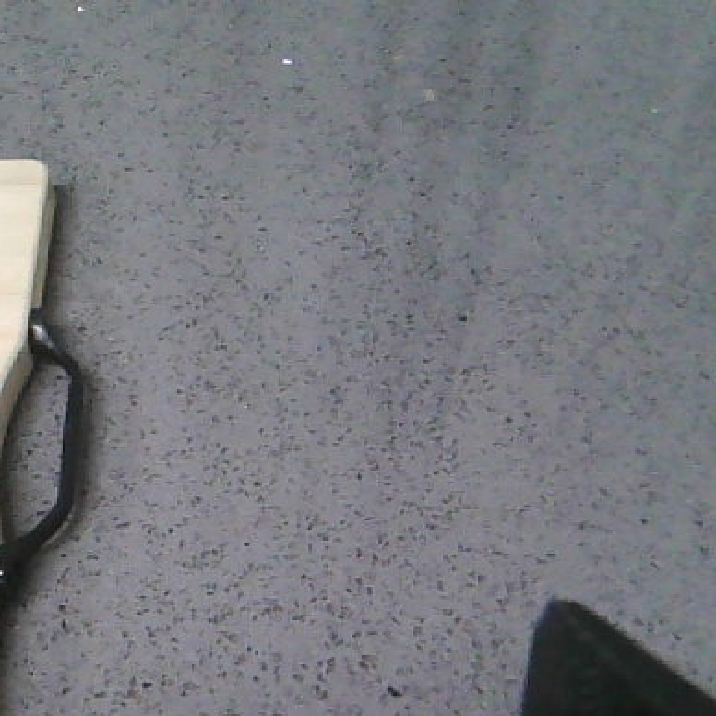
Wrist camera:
How far ahead of the fingertips is the black handle at <13, 552>, measured along the gripper's pointing direction? Round it.

Roughly 15 centimetres ahead of the tips.

Would a move to the left bring the gripper in line with the black handle at <13, 552>? Answer yes or no.

Yes

